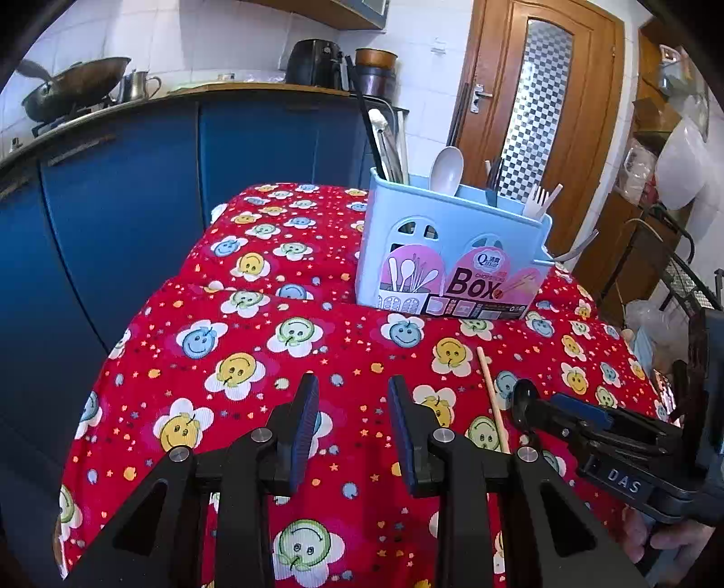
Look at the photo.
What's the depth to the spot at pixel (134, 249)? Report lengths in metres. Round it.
0.47 m
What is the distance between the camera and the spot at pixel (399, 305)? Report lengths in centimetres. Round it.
24 cm
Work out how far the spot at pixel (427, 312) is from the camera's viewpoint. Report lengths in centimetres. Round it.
25 cm
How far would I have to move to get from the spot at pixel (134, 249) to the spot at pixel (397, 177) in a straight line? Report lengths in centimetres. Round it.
59 cm
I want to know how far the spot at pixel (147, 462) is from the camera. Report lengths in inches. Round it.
4 in
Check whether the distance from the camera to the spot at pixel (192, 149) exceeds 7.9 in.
yes
